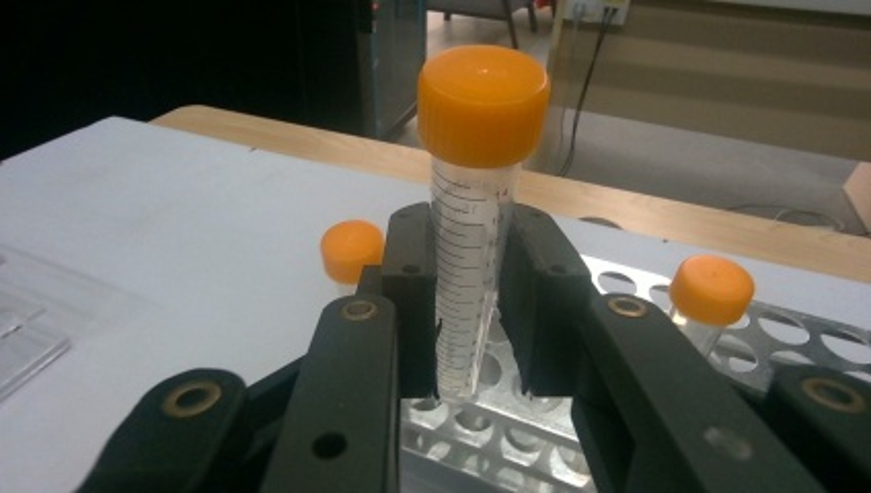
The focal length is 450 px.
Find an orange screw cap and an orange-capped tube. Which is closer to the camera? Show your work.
Orange screw cap: pixel (352, 241), depth ≈ 14.4 cm
Orange-capped tube: pixel (481, 83), depth ≈ 6.1 cm
Compare the depths: 6.1 < 14.4
Closer to the camera: orange-capped tube
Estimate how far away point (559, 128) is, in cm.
151.9
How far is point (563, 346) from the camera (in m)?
0.080
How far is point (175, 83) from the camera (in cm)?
102.0
